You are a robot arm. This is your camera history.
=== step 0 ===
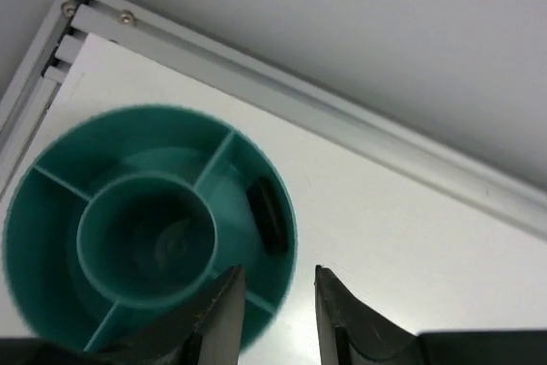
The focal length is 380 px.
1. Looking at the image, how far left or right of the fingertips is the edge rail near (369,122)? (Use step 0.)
0.076 meters right
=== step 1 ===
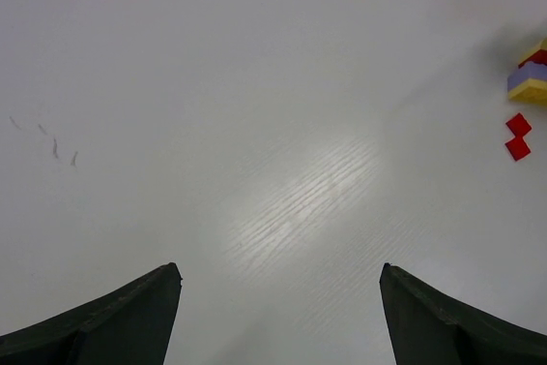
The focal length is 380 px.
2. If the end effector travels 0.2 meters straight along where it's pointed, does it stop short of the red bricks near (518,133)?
yep
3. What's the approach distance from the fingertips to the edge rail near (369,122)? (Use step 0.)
approx. 0.211 meters
